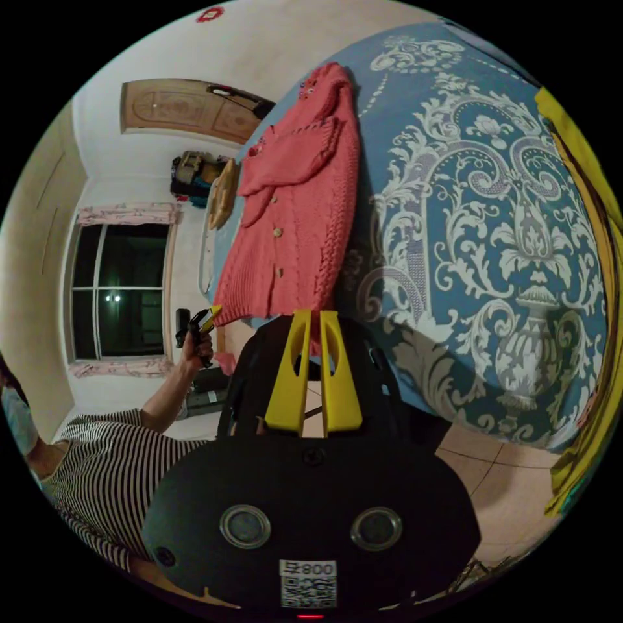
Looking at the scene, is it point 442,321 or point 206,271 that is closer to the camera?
point 442,321

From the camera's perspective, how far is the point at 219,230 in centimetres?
160.8

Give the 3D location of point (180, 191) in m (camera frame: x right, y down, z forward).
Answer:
(-3.310, -3.084, 3.054)

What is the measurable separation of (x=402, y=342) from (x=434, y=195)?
27.6 centimetres

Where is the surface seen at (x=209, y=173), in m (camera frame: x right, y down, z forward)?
(-2.579, -3.522, 3.152)

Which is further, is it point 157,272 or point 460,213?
point 157,272

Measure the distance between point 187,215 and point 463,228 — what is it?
612.4cm

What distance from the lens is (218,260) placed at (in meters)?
1.54

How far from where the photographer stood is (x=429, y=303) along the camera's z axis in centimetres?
27.0

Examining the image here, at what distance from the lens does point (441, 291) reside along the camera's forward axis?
25.2cm

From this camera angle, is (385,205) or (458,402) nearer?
(458,402)

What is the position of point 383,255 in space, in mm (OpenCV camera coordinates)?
(135, -125, 335)

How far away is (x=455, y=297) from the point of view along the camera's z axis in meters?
0.23

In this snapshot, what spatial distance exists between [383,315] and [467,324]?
0.512 feet

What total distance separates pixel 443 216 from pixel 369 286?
19.8 centimetres

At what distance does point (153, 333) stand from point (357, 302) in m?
6.26

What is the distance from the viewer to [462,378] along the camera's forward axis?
8.80 inches

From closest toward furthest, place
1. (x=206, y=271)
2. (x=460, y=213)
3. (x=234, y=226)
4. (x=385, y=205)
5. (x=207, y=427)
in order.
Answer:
(x=460, y=213) → (x=385, y=205) → (x=234, y=226) → (x=206, y=271) → (x=207, y=427)

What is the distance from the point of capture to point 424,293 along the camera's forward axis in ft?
0.91

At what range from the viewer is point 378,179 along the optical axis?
0.32 meters

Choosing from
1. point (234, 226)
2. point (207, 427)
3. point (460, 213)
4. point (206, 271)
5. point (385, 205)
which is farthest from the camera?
point (207, 427)

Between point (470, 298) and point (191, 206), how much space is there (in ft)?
20.63

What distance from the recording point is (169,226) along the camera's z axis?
3.89 metres
